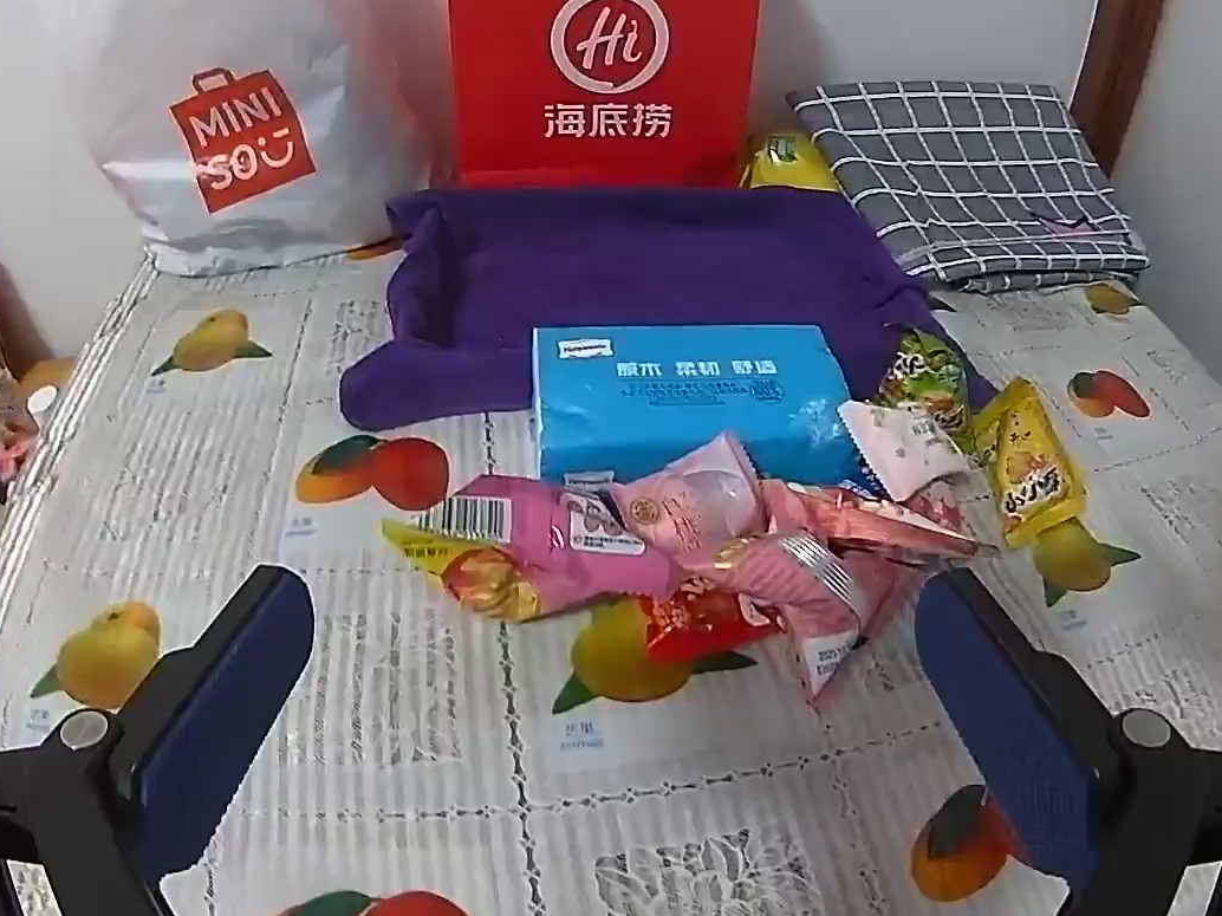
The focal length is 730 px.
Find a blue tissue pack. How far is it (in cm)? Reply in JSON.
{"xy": [623, 396], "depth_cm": 33.3}
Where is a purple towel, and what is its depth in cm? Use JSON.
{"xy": [492, 268], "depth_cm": 51.6}
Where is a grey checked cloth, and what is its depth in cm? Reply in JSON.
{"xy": [983, 188], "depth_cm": 59.2}
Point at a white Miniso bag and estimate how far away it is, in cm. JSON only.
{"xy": [209, 28], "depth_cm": 37.7}
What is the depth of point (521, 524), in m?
0.266
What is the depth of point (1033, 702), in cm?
6.9
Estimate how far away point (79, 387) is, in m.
0.398
